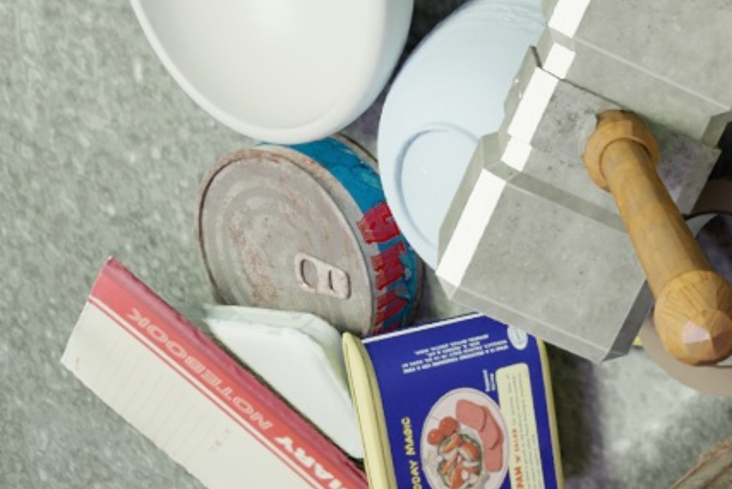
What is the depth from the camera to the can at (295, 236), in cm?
85.7
